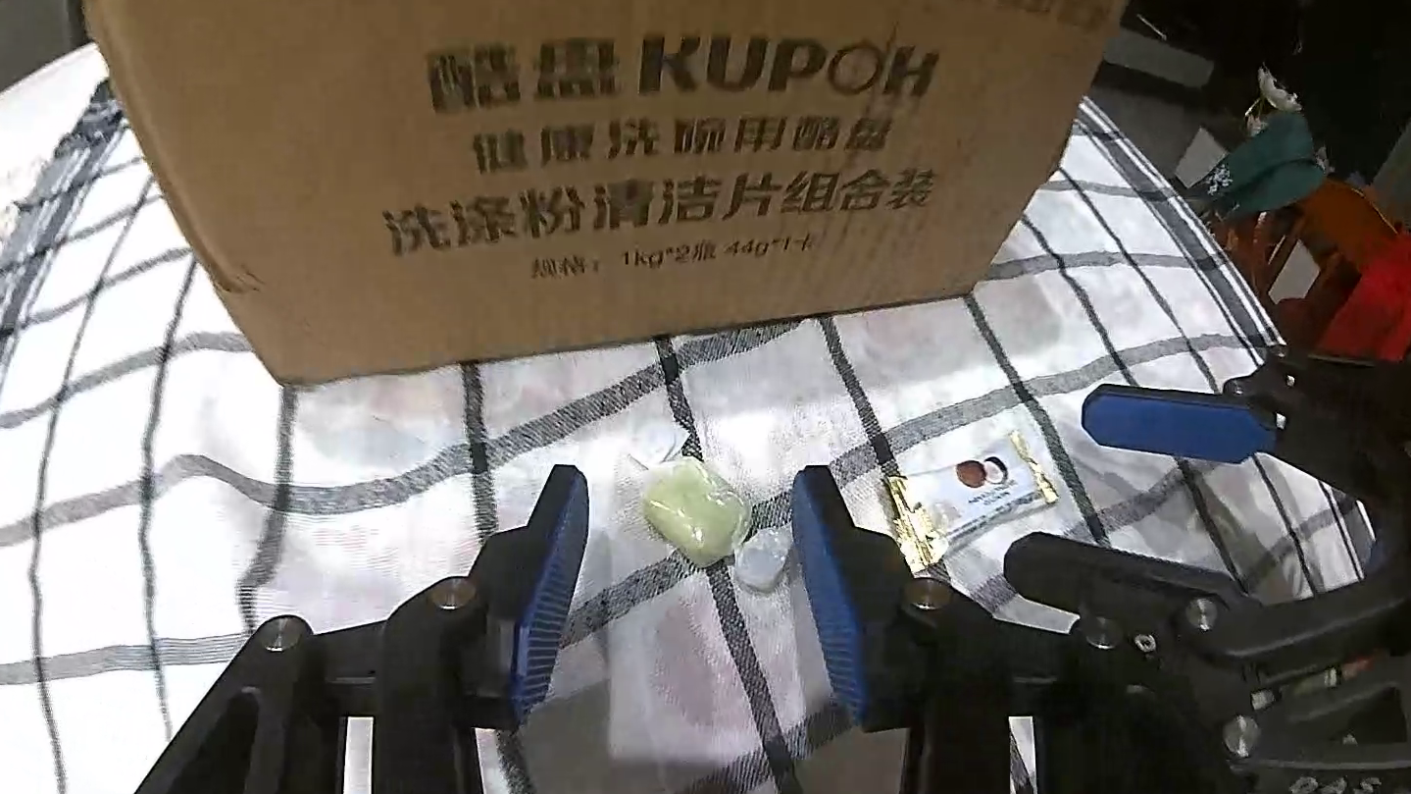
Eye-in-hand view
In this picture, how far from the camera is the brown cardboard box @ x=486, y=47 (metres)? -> 0.090 metres.
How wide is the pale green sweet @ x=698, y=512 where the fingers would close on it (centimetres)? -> 1.9 centimetres.
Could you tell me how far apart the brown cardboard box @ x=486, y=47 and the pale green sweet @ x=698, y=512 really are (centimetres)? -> 10.8 centimetres.
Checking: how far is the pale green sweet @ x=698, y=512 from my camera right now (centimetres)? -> 13.6 centimetres.
